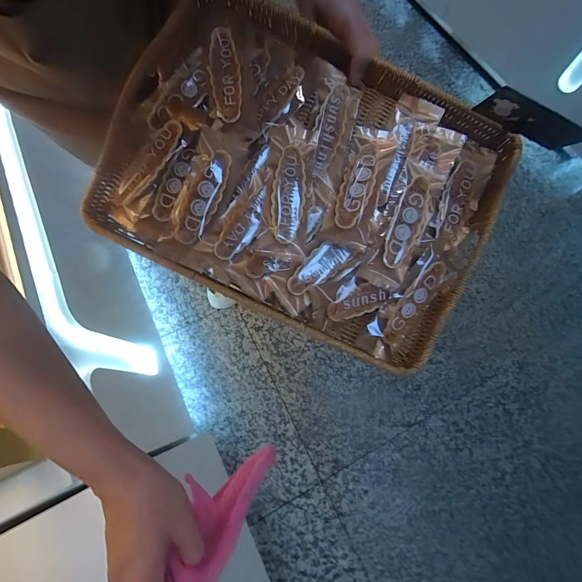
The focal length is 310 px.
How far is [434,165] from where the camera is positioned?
0.35 metres

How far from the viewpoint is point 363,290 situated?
33.3 centimetres

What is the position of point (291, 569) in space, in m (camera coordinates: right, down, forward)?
(0.001, 0.763, 0.842)

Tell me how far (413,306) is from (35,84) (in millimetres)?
545

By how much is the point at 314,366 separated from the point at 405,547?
550 millimetres

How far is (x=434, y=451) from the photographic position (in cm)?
93.4

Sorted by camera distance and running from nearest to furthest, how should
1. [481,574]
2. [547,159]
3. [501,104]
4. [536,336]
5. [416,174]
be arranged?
[501,104] → [416,174] → [481,574] → [536,336] → [547,159]

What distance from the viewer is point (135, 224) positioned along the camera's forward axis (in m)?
0.33

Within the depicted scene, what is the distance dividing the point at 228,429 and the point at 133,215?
0.80 m

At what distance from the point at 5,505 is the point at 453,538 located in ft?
3.44

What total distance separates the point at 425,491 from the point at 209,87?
1.10 m

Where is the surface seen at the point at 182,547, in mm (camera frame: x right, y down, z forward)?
(-93, 219, 262)

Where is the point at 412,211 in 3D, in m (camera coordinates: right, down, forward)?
(0.132, -0.086, 0.332)

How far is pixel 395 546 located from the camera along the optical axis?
85.7cm

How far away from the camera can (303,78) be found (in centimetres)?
34.2

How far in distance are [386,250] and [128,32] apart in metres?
0.44

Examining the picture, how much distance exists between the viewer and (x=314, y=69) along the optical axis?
343 mm

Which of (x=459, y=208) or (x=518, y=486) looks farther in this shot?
(x=518, y=486)

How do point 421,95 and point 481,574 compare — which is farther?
point 481,574

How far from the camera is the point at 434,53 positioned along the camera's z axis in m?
1.58

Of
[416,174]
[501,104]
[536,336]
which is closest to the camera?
[501,104]

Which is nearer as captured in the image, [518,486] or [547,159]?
[518,486]

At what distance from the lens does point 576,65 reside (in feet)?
3.82
